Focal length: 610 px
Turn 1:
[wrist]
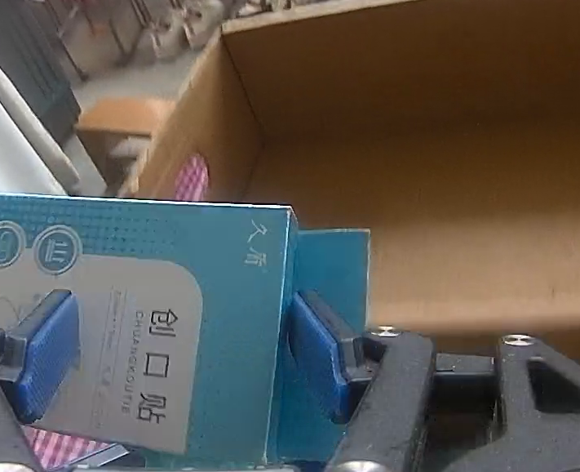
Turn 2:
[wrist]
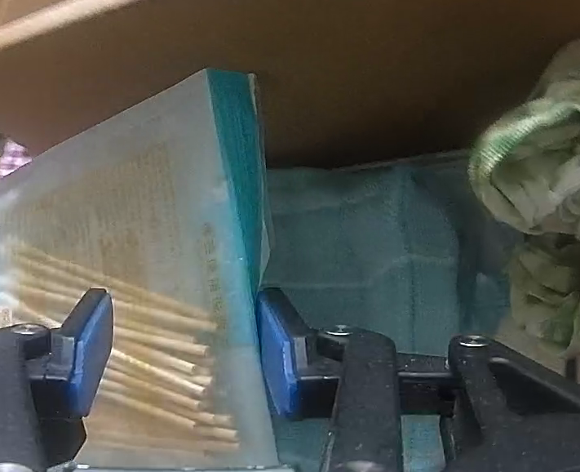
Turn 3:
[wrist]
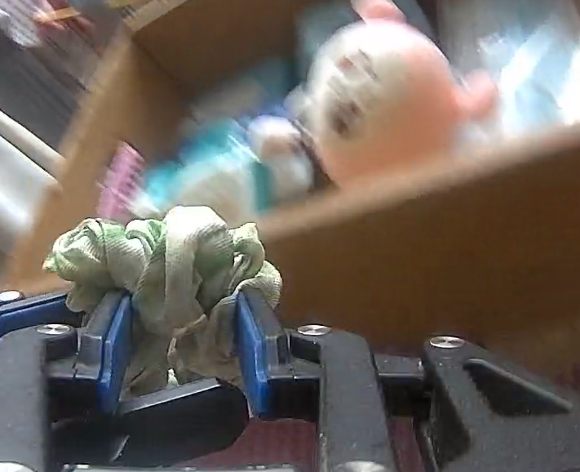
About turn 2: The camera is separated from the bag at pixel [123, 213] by 16.0 cm.
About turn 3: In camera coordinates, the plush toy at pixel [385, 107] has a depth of 31.2 cm.
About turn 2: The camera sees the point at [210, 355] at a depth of 14.4 cm.
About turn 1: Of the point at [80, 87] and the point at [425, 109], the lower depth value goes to the point at [425, 109].
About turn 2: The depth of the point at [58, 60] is 17.9 cm.
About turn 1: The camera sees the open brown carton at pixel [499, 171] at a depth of 40.6 cm.
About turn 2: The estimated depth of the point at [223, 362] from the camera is 14.3 cm.
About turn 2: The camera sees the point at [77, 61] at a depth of 17.9 cm.
